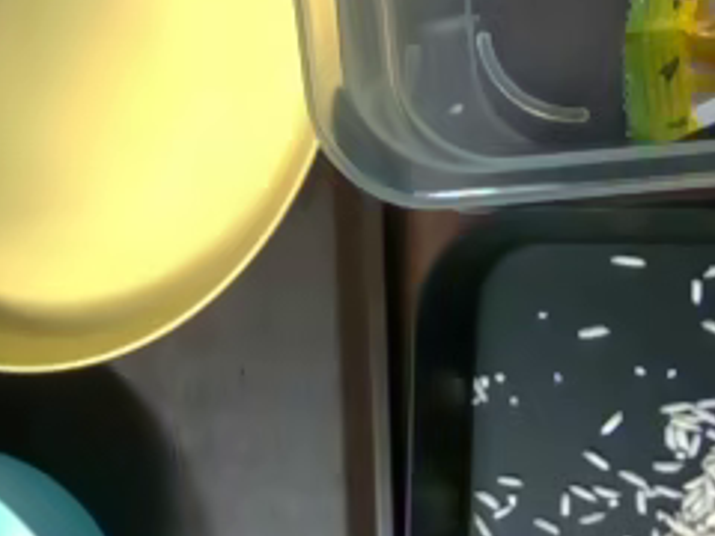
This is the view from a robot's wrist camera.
Query: Is point [639, 46] at less than 36 centimetres from the camera?
a: Yes b: No
Result: a: Yes
Query: Is point [126, 174] at less than 38 centimetres from the camera?
a: Yes b: No
Result: a: Yes
Query: Is point [221, 117] at less than 10 centimetres from the camera?
a: No b: Yes
Result: a: No
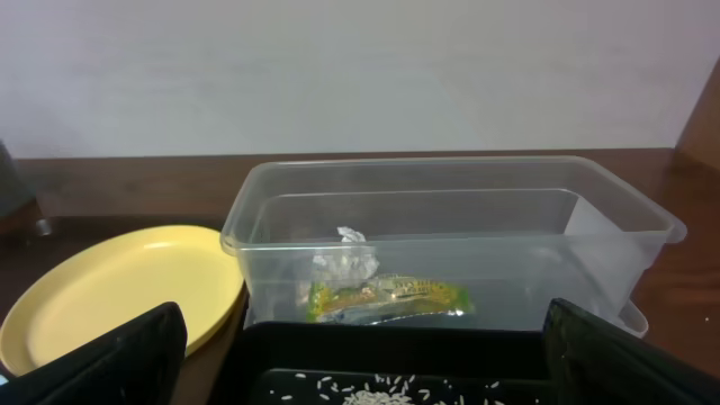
Query: Is point [17, 186] at less than 70 centimetres from the camera?
a: No b: Yes
Result: b: Yes
Query: Is point [630, 61] at less than 30 centimetres from the camera?
a: Yes b: No
Result: b: No
Query: Is point [54, 95] at less than 100 centimetres from the camera?
a: Yes b: No
Result: a: Yes
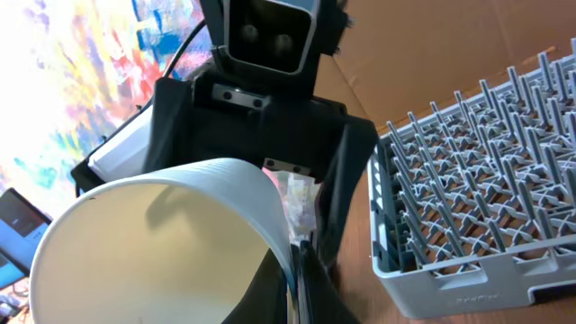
Query: Is point [499, 120] at less than 140 centimetres from the camera?
a: Yes b: No
Result: a: Yes
Query: Is point [408, 58] at less than 41 centimetres from the camera?
a: No b: Yes
Result: a: No
Query: Is point [395, 224] at less than 20 centimetres from the camera?
a: Yes b: No
Result: b: No
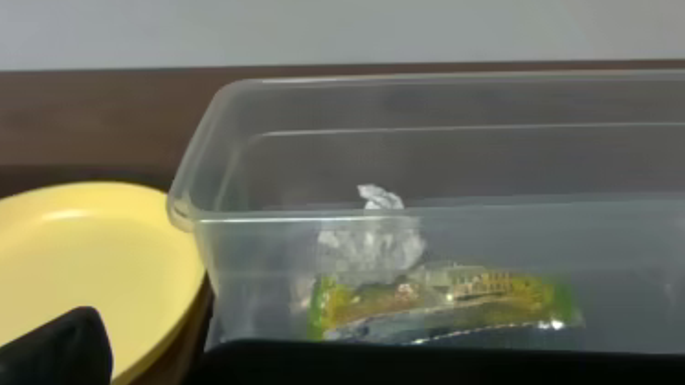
Query: Is point [175, 261] at less than 70 centimetres from the camera?
a: No b: Yes
Result: b: Yes
Query: Is point [366, 10] at less than 100 centimetres from the camera?
a: No b: Yes
Result: b: Yes
Query: Is point [272, 349] at less than 10 centimetres from the camera?
a: No b: Yes
Result: a: No
